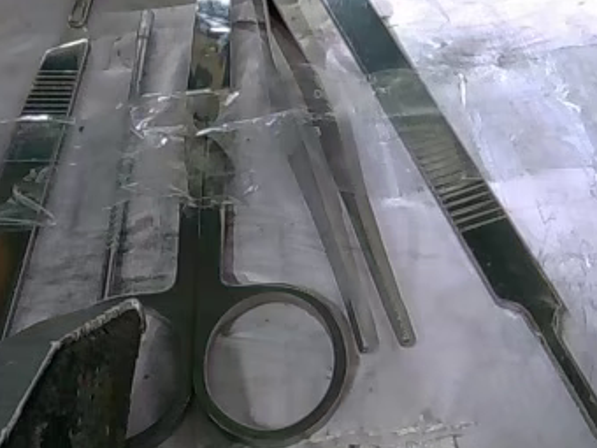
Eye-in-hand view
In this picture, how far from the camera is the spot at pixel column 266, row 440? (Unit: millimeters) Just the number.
91
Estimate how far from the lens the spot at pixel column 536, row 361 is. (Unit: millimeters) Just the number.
98
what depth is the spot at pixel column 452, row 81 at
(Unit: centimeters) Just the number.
14.5
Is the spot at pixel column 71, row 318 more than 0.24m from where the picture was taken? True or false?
false
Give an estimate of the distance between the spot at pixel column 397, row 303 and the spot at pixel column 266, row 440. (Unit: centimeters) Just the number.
3.0
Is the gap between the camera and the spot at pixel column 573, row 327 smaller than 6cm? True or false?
false
